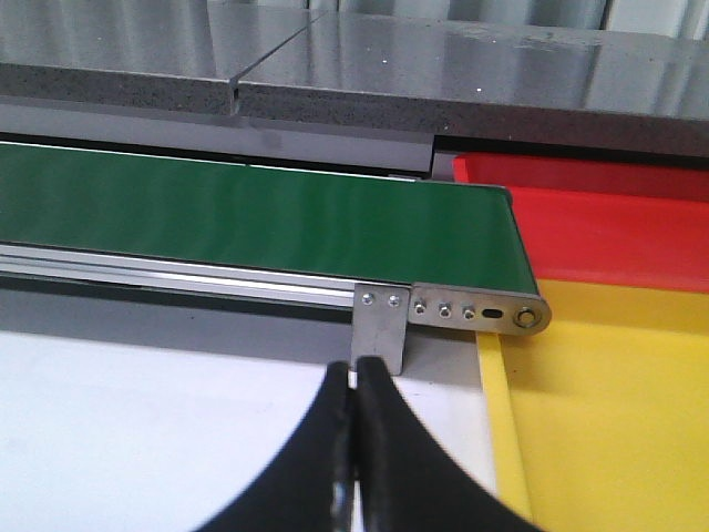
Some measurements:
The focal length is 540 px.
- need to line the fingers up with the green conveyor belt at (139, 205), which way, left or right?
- left
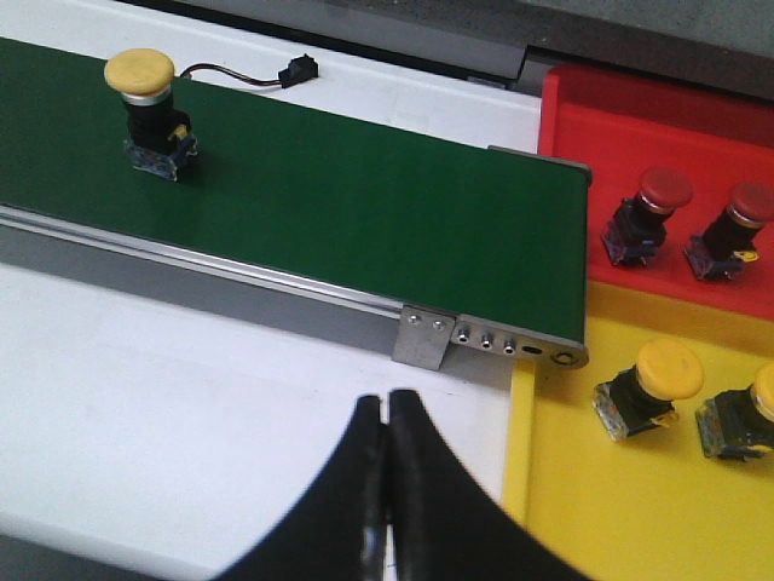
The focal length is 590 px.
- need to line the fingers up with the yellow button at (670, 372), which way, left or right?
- right
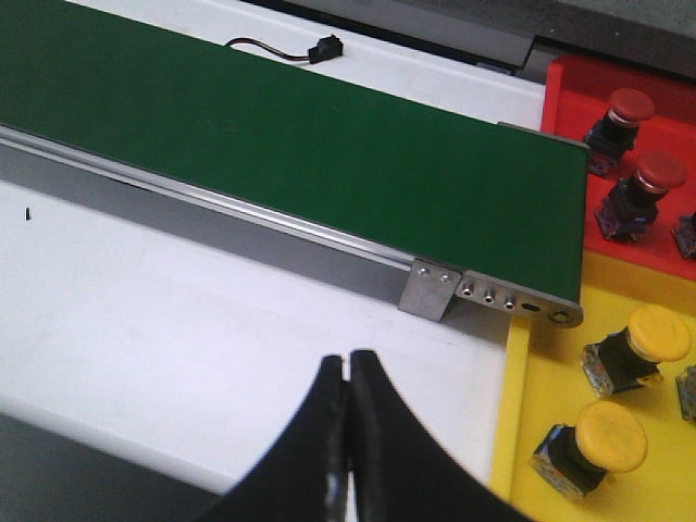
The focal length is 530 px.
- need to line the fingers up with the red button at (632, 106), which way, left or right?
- right
